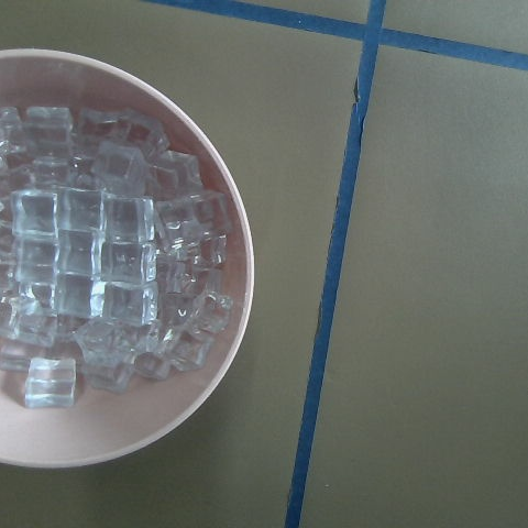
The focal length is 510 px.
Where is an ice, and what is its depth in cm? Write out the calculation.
Pixel: (51, 382)
Edge pixels: (50, 359), (50, 406)
Size in the image = 406 - 359 = 47 px
True size ≈ 2.7 cm
Depth = focal length * true size / size in the image = 510 * 2.7 / 47 = 29.3 cm
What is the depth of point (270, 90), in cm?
33.0
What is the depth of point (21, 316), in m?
0.29
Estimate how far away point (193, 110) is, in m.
0.33
